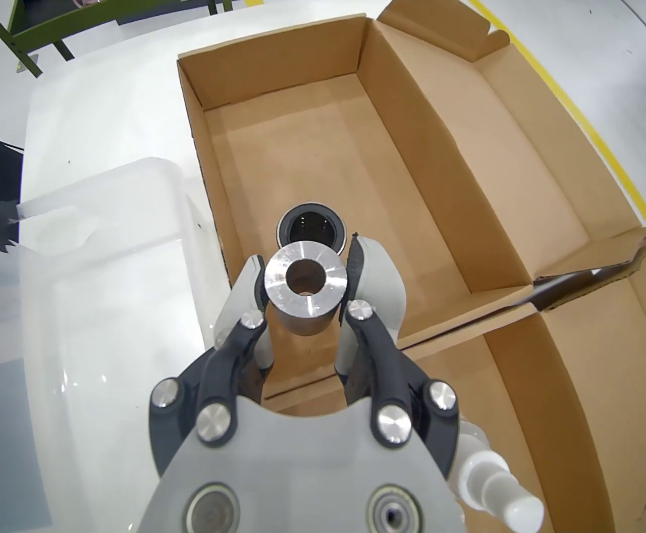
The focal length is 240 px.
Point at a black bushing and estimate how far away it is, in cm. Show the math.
Location: (312, 228)
Edges: (279, 223), (345, 231)
Size in the image = sqrt((345 - 279)^2 + (231 - 223)^2) = 66 px
Actual size ≈ 4.8 cm
Depth = focal length * actual size / size in the image = 240 * 4.8 / 66 = 17.5 cm
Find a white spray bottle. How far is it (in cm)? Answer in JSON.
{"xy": [496, 483], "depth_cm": 8.6}
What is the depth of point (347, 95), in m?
0.291
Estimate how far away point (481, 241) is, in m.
0.201
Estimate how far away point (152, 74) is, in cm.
30.6
